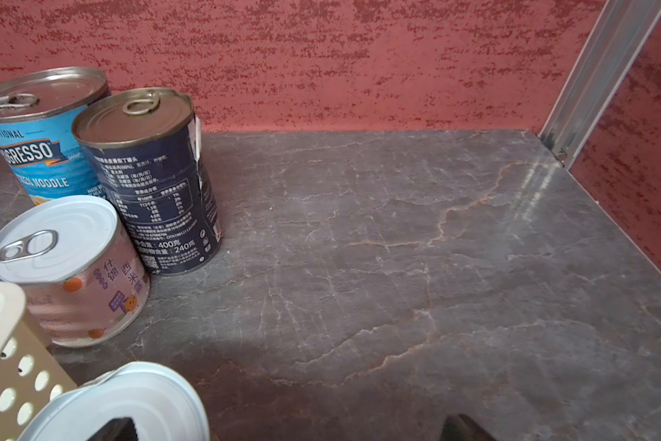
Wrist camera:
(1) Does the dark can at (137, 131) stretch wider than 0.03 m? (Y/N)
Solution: Y
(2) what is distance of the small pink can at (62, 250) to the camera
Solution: 0.196 m
